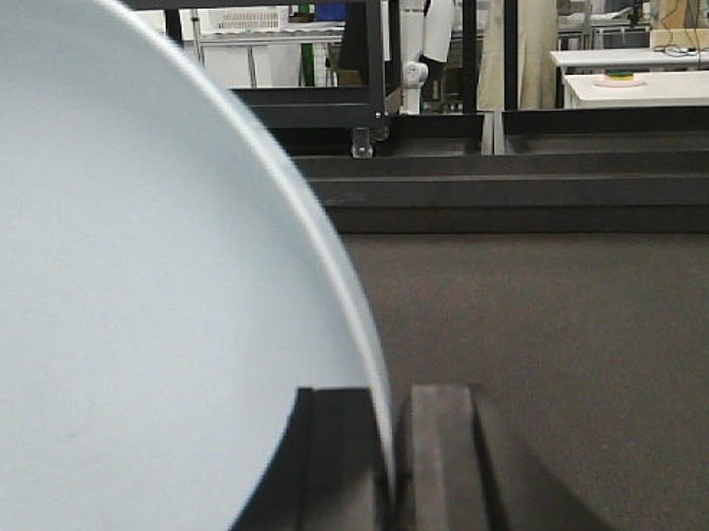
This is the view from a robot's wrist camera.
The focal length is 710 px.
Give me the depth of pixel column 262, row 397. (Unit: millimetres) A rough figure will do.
141

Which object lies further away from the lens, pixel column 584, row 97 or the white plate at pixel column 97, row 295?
pixel column 584, row 97

